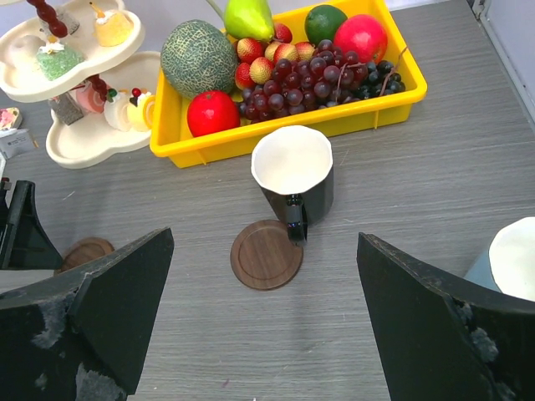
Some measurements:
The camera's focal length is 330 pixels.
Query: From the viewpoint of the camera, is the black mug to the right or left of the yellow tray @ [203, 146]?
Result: Right.
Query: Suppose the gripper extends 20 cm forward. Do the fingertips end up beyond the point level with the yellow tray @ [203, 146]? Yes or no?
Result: No.
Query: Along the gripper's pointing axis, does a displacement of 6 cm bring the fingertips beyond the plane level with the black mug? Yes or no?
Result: No.
